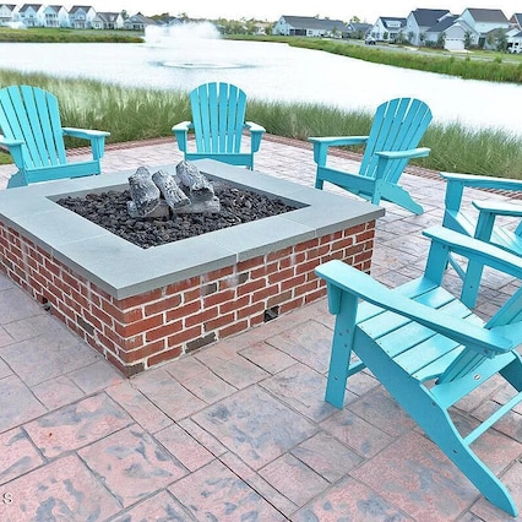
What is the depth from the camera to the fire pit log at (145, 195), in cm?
299.2
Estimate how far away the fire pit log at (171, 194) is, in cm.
301.2
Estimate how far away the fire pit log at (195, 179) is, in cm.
308.6
